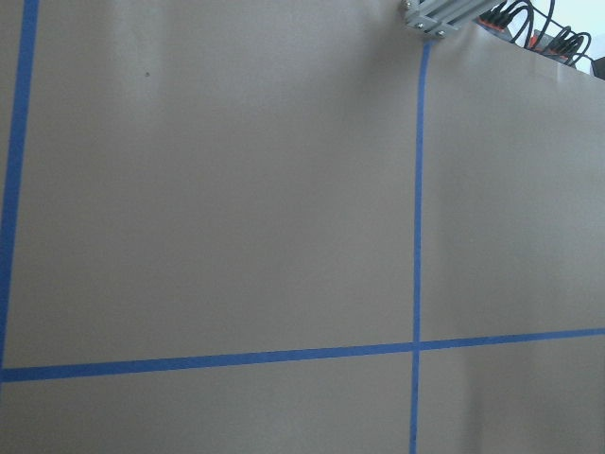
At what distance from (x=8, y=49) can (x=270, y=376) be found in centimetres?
34.8

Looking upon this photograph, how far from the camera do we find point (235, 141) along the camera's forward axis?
0.41 meters

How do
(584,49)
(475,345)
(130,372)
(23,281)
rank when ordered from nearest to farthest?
1. (23,281)
2. (130,372)
3. (475,345)
4. (584,49)

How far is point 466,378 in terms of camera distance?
0.54 m

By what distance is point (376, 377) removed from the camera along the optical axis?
475 millimetres

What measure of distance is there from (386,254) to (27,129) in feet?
1.17

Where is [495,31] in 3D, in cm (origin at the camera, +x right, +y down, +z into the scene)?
(29.9, -30.5, 67.7)

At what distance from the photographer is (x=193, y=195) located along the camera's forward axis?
1.283ft

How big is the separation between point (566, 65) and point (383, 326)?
1.640 ft

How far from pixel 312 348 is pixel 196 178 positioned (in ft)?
0.66

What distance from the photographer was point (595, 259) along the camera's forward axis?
2.208 feet

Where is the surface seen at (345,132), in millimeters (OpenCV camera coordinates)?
(46, -103, 469)

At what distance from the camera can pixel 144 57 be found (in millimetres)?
376

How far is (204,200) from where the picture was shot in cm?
39.5

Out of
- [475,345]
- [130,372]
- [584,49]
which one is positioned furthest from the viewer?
[584,49]

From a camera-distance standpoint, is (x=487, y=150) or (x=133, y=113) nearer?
(x=133, y=113)

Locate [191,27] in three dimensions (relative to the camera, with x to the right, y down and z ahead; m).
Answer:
(-0.100, -0.181, 0.396)

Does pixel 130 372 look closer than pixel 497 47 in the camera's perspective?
Yes

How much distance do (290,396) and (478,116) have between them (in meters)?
0.41

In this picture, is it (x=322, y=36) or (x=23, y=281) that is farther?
(x=322, y=36)

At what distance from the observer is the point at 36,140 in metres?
0.34

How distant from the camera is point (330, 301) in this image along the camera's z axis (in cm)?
45.2

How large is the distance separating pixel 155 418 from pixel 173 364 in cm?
4.5
